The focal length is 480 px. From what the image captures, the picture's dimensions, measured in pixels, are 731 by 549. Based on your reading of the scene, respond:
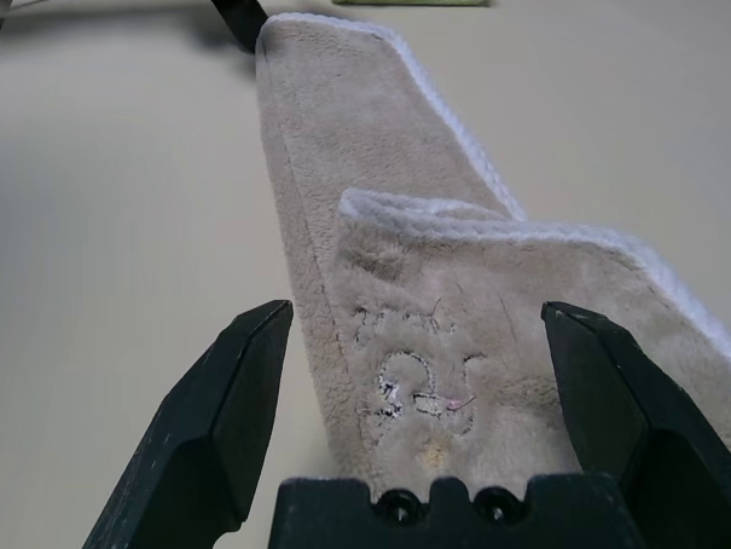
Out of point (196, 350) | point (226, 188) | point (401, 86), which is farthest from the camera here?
point (401, 86)

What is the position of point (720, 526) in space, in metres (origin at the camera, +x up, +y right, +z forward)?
(-0.035, 0.050, 0.066)

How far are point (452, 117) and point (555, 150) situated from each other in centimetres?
6.8

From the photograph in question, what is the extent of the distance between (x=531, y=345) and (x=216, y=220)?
14.7cm

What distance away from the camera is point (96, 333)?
173 millimetres

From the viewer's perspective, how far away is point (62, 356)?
0.543 ft

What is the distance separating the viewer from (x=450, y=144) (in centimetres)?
28.5

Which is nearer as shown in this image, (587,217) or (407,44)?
(587,217)

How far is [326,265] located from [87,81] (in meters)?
0.219

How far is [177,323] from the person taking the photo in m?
0.179

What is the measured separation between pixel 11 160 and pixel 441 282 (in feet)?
0.727

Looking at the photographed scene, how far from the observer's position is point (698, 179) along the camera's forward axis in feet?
0.969

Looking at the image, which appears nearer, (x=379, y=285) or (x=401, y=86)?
(x=379, y=285)

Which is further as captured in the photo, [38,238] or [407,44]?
[407,44]

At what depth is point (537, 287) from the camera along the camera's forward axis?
20.0 centimetres

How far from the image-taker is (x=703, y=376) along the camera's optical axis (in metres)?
0.177

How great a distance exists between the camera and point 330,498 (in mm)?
64

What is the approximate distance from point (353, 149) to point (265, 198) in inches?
2.43

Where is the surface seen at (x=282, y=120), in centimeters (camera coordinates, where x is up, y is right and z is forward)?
(9.1, -4.9, 28.2)

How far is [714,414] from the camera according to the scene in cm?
17.1

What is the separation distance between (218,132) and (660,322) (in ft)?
0.790

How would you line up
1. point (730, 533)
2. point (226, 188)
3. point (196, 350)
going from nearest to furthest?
point (730, 533) → point (196, 350) → point (226, 188)

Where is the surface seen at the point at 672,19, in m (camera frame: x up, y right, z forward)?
(0.281, 0.339, 0.521)
